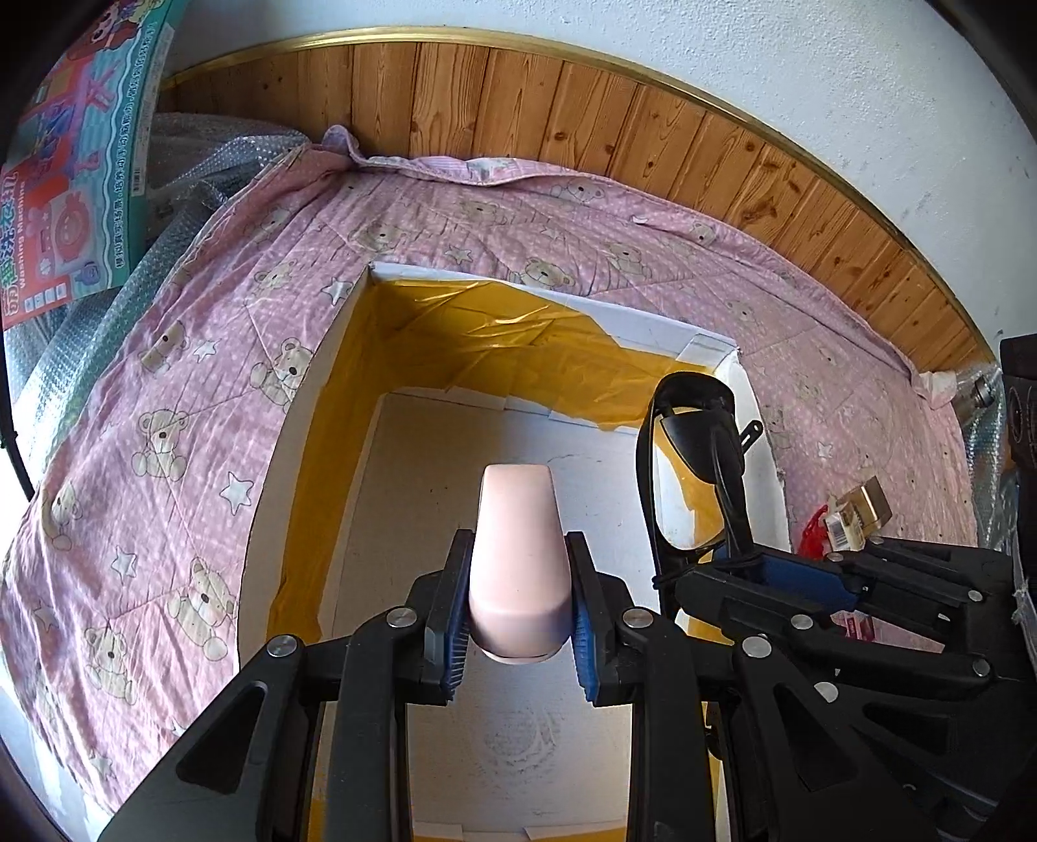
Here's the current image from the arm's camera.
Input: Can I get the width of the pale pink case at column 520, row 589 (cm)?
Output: 2.3 centimetres.
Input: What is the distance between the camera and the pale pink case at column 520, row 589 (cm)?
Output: 8.3 centimetres.
